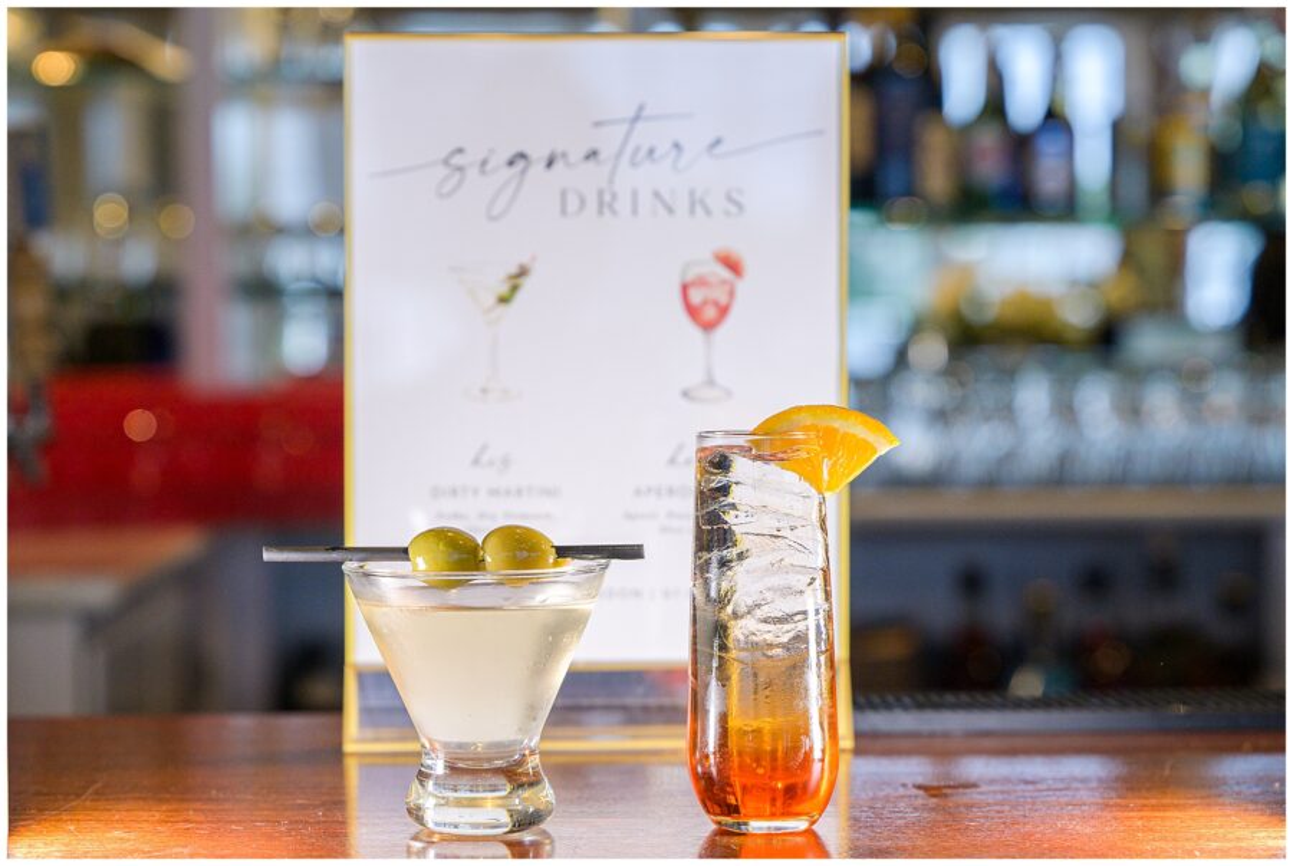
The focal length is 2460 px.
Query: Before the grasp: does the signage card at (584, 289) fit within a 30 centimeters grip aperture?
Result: yes
